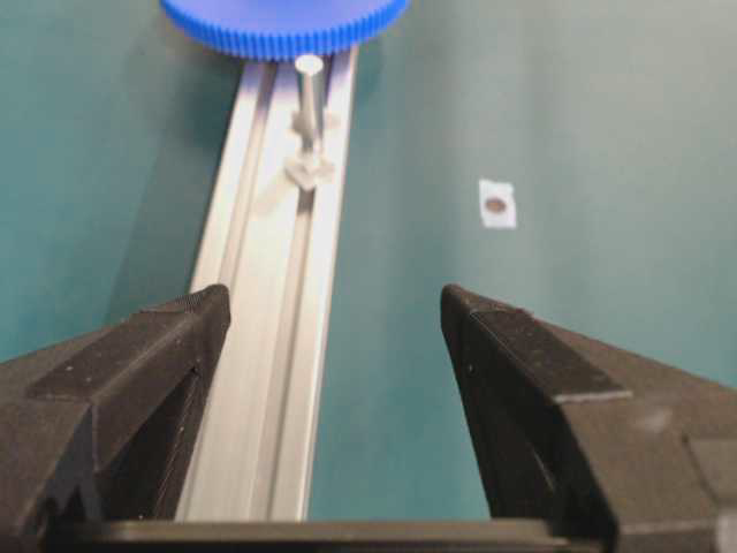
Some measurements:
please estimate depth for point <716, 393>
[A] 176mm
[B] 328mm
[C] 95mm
C
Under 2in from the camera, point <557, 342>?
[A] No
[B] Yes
A
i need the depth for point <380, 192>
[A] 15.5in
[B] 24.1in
A
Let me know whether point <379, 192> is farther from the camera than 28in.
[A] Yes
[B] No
B
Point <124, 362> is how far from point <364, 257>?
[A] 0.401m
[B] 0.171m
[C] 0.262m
C
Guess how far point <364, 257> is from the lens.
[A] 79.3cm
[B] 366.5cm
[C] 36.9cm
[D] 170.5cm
C
